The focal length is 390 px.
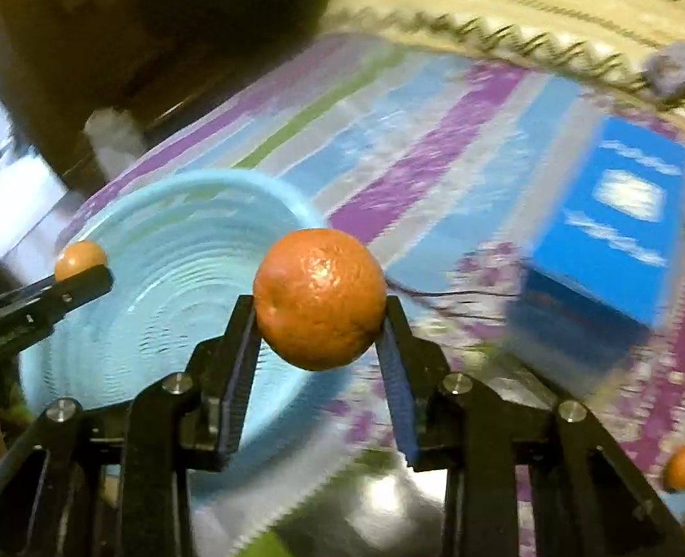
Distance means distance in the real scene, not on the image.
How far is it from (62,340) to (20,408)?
82.0 cm

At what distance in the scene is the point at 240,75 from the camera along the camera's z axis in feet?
3.602

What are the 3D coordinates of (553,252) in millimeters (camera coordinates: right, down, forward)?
(106, -9, 178)

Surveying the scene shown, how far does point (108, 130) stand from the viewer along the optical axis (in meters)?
1.198

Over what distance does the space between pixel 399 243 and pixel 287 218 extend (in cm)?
14.2

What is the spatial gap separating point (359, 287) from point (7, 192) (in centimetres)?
327.5

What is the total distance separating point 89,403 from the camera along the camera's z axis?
0.349 metres

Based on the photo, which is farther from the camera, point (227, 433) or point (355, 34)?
point (355, 34)

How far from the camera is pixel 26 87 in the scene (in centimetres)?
97.3

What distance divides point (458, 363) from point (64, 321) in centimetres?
40.2

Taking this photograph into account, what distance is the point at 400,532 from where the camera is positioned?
26.3cm

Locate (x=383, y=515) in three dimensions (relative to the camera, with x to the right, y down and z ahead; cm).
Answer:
(3.6, 19.3, 27.5)

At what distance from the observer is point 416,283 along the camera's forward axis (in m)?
0.408

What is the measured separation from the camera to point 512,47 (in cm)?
59.5

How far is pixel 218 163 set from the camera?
620 mm

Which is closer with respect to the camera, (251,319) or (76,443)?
(76,443)

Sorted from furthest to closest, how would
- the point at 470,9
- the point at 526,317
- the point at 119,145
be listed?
the point at 119,145, the point at 470,9, the point at 526,317

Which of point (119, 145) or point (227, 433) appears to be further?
point (119, 145)

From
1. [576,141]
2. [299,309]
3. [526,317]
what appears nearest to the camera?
[299,309]

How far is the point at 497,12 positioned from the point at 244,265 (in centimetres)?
70.1

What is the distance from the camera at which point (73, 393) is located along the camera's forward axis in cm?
33.6

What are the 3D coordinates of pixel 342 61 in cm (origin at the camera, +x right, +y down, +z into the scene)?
(0.7, -45.6, 74.1)

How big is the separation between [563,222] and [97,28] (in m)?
1.545
